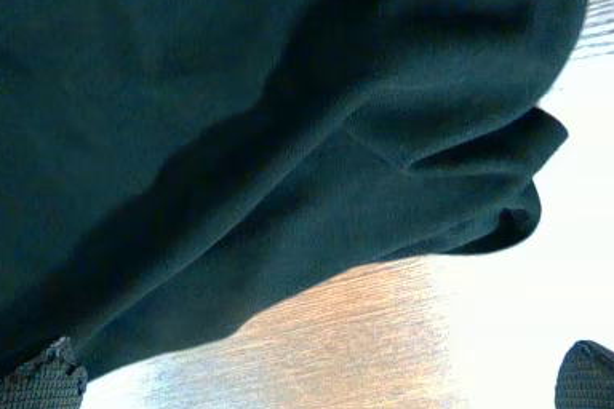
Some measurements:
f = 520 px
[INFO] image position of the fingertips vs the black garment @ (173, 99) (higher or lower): lower
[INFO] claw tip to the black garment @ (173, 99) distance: 18.4 cm
